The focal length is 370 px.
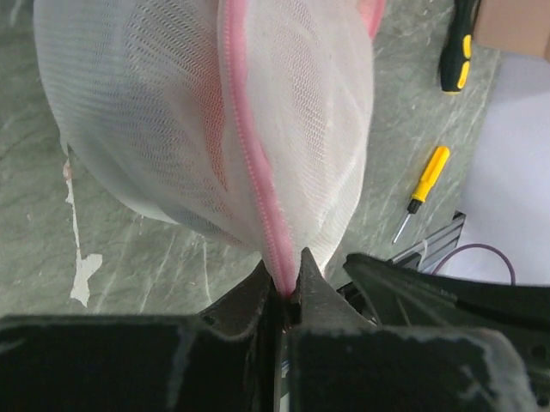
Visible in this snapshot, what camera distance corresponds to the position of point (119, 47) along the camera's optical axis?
10.4 cm

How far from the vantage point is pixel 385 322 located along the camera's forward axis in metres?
0.24

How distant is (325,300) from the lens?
0.09 meters

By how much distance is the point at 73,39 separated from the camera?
11.0 cm

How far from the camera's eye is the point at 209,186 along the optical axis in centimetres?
11.3

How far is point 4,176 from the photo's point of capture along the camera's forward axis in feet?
0.57

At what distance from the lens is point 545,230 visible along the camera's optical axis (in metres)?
0.59

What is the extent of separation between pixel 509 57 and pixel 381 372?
705 mm

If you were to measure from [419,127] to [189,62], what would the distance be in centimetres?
38.0

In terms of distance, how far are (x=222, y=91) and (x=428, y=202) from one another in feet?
1.61

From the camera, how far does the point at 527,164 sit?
586 mm

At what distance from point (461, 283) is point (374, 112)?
0.19 m

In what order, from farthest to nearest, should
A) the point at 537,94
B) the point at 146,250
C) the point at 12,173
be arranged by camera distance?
1. the point at 537,94
2. the point at 146,250
3. the point at 12,173

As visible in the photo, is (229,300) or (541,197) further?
(541,197)

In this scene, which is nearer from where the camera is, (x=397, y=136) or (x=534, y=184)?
(x=397, y=136)

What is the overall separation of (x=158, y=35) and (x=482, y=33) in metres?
0.45

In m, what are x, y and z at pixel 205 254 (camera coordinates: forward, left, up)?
(0.271, 0.049, -0.035)

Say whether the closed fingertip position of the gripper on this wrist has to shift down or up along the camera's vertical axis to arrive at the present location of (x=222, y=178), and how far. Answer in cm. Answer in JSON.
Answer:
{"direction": "up", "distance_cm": 2.6}

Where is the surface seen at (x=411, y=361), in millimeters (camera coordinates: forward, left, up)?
(31, -12, -13)

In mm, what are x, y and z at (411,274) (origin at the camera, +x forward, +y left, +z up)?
(220, -83, -42)

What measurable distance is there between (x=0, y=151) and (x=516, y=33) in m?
0.47

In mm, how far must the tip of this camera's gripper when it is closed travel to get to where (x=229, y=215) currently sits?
44

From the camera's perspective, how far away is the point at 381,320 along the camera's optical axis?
24.0cm

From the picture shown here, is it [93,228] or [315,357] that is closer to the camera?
[315,357]

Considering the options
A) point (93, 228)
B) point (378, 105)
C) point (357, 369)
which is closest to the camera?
point (357, 369)

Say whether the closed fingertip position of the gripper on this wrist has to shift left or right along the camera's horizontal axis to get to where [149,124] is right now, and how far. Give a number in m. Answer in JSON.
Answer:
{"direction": "left", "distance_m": 0.043}

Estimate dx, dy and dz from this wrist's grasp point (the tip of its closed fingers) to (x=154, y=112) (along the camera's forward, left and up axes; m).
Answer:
(-0.041, 0.041, 0.045)
